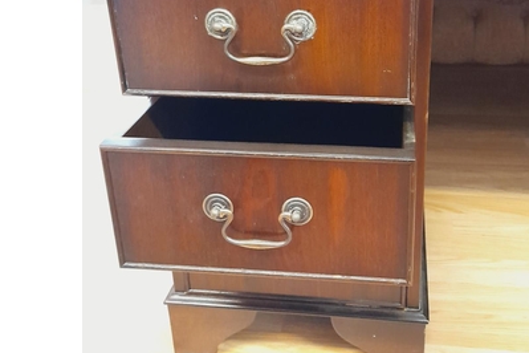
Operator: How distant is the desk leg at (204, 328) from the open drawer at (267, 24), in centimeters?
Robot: 43.2 cm
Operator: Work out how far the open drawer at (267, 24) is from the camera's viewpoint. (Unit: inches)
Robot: 36.8 in
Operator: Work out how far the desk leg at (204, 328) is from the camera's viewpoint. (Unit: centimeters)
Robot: 114.0 cm
